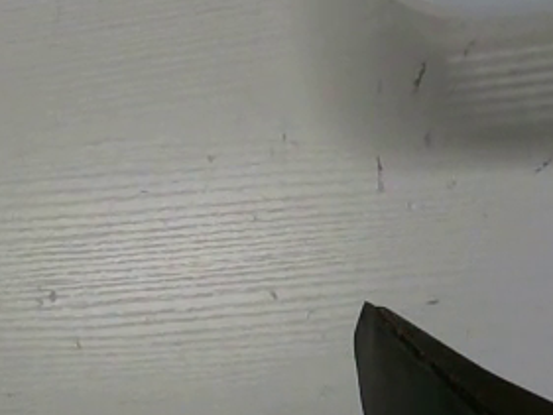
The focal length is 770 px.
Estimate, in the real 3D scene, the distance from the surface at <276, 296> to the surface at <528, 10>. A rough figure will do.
approximately 14 cm
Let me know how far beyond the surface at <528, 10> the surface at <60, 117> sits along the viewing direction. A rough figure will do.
approximately 10 cm
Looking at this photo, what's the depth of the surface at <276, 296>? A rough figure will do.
approximately 31 cm
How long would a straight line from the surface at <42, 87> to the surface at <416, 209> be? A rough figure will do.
approximately 17 cm
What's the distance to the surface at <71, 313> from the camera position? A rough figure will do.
approximately 31 cm
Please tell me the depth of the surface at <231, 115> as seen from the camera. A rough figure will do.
approximately 33 cm
